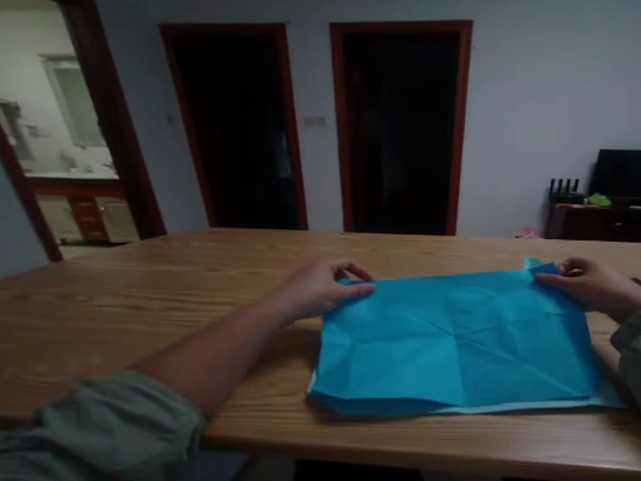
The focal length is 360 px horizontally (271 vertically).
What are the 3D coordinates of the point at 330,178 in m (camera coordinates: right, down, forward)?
(0.102, -0.584, 2.716)

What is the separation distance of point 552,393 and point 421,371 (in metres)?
0.12

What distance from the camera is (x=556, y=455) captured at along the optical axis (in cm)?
21.8

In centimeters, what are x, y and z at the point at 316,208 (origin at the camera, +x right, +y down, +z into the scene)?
(0.3, -31.6, 287.3)

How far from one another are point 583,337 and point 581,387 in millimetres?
66

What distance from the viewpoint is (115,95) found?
7.968 feet

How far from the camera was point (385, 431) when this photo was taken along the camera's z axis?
0.27m

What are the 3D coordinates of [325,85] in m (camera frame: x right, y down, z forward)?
(0.064, -1.318, 2.520)

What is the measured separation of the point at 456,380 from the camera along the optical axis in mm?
311

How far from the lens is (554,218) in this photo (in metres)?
2.10

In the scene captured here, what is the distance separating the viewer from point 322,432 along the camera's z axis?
288mm

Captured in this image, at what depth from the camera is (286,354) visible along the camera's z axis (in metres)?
0.41

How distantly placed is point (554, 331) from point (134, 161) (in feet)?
8.96

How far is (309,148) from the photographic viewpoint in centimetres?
272.4

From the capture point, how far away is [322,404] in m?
0.32
